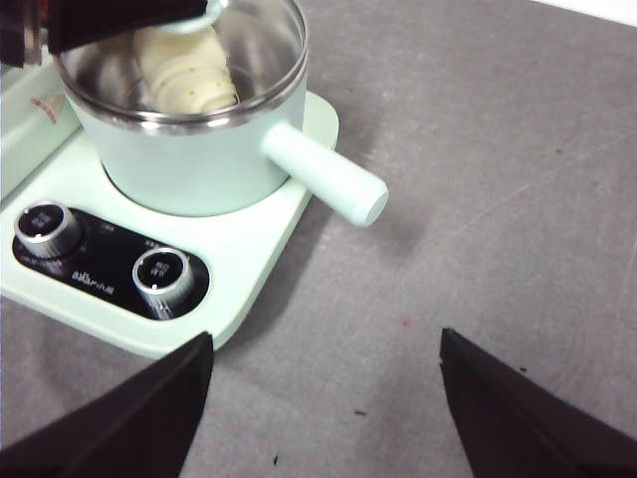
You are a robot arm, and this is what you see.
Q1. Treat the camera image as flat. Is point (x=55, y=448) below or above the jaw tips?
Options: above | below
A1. below

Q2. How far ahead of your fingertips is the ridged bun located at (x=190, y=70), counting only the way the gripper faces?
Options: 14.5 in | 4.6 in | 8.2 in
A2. 8.2 in

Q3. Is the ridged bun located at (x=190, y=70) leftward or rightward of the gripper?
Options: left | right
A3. left

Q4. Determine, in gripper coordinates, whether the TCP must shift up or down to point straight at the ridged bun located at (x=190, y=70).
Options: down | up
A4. up

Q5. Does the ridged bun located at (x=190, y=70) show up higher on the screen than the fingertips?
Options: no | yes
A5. yes

